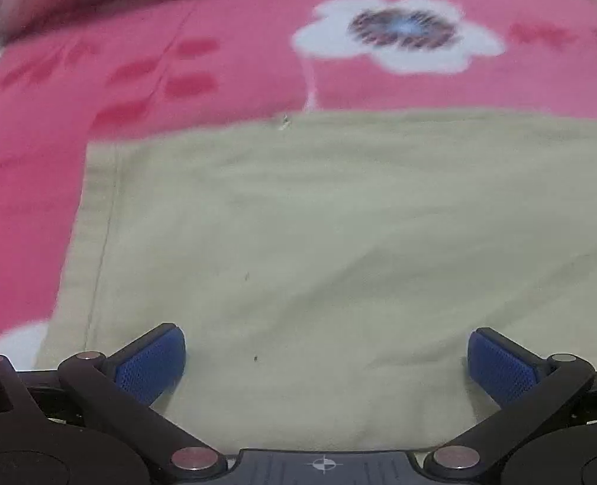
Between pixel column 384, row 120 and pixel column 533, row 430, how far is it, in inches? about 8.5 inches
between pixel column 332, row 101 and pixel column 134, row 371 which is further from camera pixel column 332, row 101
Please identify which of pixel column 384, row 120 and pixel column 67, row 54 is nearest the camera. pixel column 384, row 120
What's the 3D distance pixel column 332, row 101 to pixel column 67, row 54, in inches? about 12.9 inches
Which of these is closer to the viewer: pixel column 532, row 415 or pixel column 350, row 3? pixel column 532, row 415
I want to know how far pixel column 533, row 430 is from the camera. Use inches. about 2.6 inches
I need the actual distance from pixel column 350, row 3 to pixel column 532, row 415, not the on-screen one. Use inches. about 21.2 inches
